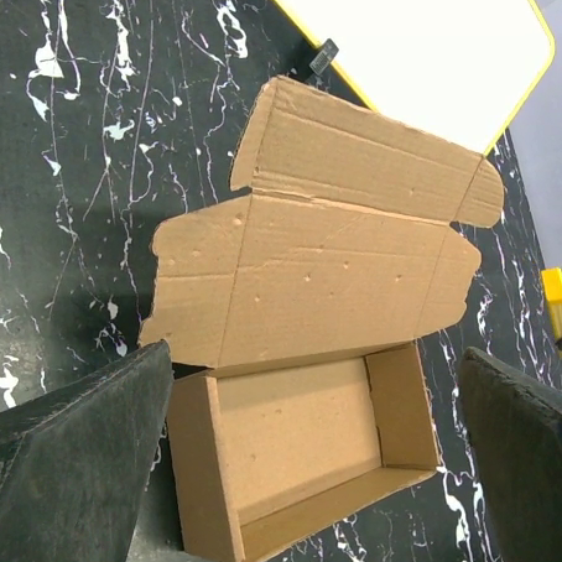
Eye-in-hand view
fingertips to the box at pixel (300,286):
0.113 m
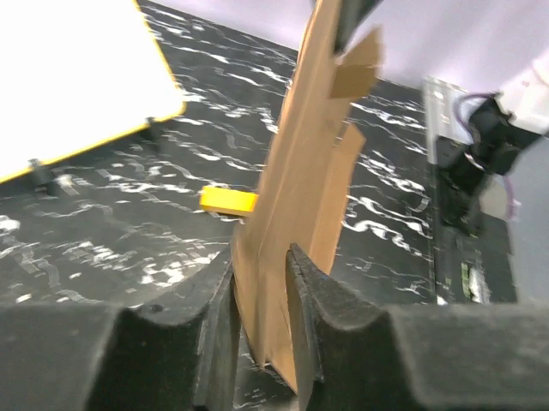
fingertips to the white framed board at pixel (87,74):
0.400 m
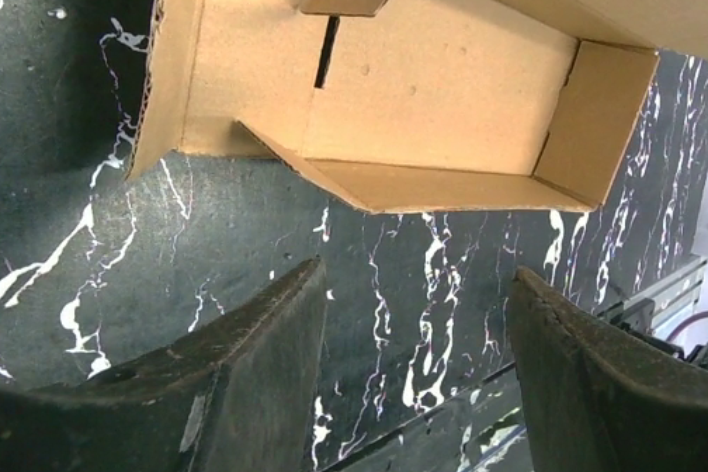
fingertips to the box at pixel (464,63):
0.151 m
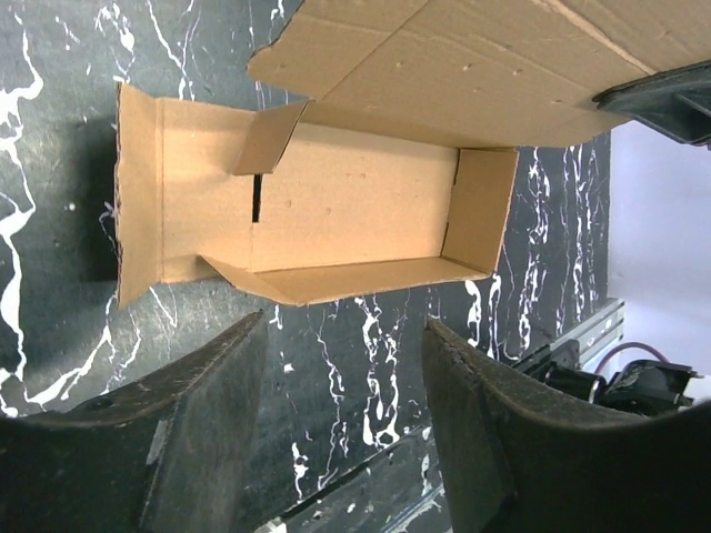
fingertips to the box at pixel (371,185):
0.165 m
